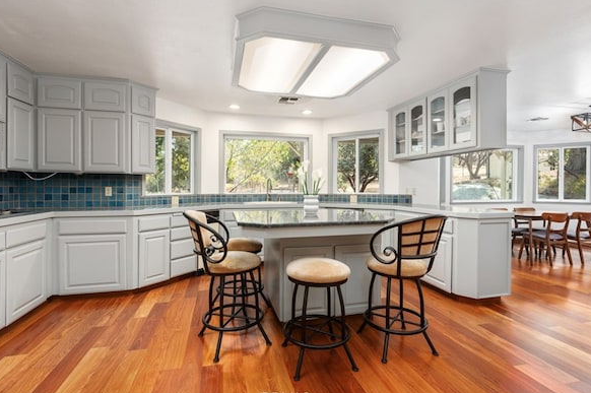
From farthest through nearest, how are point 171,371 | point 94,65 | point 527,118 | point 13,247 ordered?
point 527,118, point 94,65, point 13,247, point 171,371

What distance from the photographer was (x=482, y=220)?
9.80 ft

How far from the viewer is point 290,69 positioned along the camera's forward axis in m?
2.34

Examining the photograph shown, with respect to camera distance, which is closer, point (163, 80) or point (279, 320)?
point (279, 320)

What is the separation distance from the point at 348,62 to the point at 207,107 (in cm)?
275

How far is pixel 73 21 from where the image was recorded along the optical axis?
7.15ft

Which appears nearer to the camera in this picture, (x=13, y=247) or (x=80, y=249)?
(x=13, y=247)

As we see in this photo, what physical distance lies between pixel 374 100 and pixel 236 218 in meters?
2.73

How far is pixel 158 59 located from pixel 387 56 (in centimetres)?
203

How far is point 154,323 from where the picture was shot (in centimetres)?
261

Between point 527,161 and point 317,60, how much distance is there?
634 centimetres

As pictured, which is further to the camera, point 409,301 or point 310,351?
point 409,301

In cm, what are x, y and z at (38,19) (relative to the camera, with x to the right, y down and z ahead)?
(-182, -125, 215)

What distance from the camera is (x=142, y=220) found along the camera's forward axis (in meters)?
3.33

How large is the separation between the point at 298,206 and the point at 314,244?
2337mm

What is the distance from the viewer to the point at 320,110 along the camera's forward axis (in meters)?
4.59

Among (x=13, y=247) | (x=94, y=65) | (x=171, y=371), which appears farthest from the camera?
(x=94, y=65)

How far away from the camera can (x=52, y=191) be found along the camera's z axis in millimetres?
3380

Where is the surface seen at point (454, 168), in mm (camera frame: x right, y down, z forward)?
(3063, -554, 5898)

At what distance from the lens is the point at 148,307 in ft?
9.73

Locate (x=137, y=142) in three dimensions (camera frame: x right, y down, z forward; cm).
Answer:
(-177, -61, 344)

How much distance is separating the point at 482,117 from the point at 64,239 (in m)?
4.33

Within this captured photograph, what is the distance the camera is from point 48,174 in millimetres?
3364
